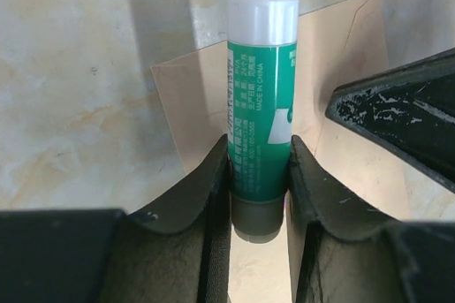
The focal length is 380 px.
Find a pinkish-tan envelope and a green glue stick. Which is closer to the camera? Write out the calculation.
Pinkish-tan envelope: at (341, 56), depth ≈ 17.5 cm
Green glue stick: at (263, 11), depth ≈ 9.5 cm
Depths: 9.5 < 17.5
Answer: green glue stick
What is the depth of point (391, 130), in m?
0.16
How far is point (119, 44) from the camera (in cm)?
12.7
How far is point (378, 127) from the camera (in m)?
0.16
